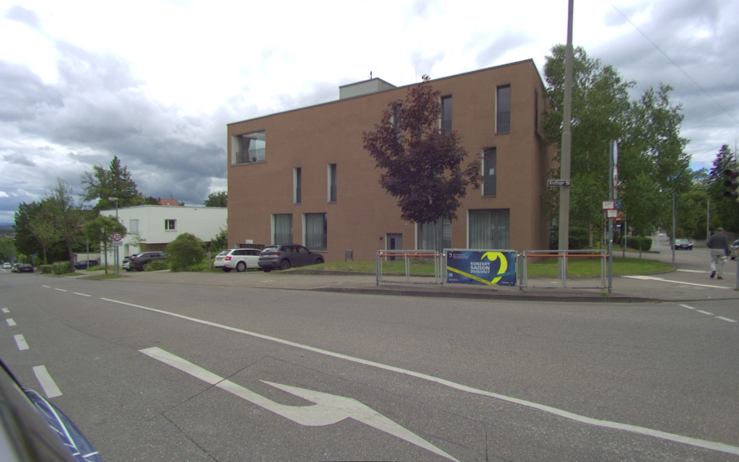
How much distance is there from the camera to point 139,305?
10534 millimetres

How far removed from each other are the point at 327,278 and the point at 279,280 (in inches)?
88.9

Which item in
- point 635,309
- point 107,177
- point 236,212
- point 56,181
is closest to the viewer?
point 635,309

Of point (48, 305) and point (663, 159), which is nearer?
point (48, 305)

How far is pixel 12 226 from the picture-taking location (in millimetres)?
63114

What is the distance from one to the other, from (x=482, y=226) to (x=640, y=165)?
770 centimetres

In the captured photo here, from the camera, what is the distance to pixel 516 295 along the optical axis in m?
9.45

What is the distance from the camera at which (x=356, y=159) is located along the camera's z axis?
2476cm

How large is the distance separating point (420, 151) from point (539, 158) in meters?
9.78

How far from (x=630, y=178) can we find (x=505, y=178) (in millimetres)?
5957

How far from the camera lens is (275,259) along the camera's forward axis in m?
20.6

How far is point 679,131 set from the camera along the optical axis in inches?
736

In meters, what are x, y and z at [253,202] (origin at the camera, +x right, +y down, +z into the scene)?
(-8.60, -2.06, 29.90)

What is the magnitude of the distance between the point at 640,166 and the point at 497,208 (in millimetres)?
6699

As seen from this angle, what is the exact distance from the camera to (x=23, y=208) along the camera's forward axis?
65.6 metres

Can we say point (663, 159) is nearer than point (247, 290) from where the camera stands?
No

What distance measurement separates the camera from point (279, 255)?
68.6 ft

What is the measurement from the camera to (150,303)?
10840 mm

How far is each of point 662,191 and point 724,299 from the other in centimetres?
1527

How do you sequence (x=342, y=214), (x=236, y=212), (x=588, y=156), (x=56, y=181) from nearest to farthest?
(x=588, y=156), (x=342, y=214), (x=236, y=212), (x=56, y=181)

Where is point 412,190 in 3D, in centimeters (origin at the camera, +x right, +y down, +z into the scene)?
(221, -172, 1735)

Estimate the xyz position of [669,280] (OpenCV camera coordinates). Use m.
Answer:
(9.36, 1.53, 11.76)

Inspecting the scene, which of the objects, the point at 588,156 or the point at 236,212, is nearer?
the point at 588,156
